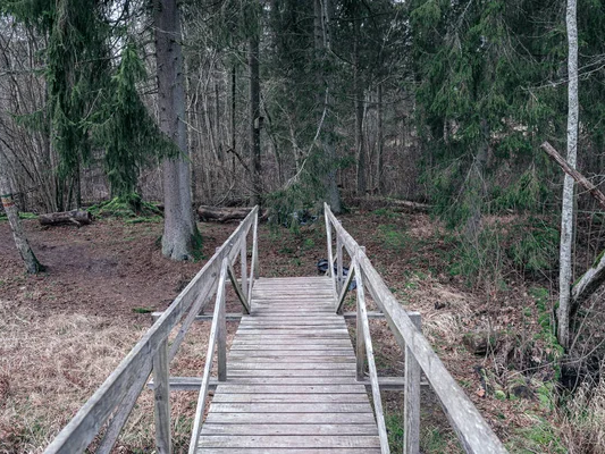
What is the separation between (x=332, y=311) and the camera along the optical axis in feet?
19.8

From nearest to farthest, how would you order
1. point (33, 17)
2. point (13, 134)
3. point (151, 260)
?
point (33, 17)
point (151, 260)
point (13, 134)

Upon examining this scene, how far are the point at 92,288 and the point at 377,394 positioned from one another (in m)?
7.04

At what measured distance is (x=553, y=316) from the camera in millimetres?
7402

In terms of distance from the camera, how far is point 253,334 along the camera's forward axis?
5257 millimetres

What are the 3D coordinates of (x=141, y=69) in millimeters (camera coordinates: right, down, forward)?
(-2678, -2612, 7276)

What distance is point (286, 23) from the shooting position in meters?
13.9

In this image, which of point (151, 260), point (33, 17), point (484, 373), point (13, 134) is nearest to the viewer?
point (484, 373)

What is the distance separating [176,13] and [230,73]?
5.96m

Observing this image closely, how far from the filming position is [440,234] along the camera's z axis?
40.0 ft

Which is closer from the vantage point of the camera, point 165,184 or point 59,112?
point 59,112

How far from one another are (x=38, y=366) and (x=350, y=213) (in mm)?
11043

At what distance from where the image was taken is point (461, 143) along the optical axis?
1001 centimetres

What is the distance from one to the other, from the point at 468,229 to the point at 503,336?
3.07m

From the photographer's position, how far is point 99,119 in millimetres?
7784

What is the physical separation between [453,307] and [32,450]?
652 cm

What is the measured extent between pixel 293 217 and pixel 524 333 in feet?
19.0

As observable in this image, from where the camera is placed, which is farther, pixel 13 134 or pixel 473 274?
pixel 13 134

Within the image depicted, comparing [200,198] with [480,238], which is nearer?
[480,238]

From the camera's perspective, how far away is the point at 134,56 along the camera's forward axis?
7145 mm

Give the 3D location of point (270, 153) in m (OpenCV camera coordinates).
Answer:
(-1.48, -3.41, 20.53)

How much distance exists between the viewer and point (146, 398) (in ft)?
16.0

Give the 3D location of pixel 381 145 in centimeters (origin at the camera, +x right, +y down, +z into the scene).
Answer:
(347, -356, 1945)
